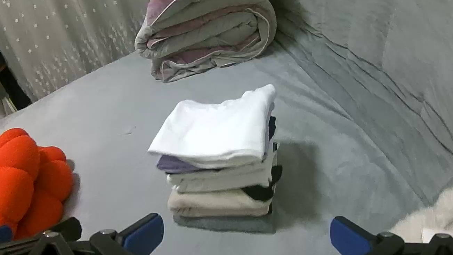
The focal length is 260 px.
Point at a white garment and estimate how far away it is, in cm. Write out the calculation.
Location: (224, 135)
Edge pixels: (150, 144), (267, 122)
Size in pixels = sqrt((267 - 150)^2 + (144 - 122)^2) = 119 px
Actual size: about 17.7 cm
Depth = focal length * actual size / size in pixels = 260 * 17.7 / 119 = 38.7 cm
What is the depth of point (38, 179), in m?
0.520
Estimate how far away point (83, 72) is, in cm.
199.3
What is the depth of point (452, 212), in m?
0.301
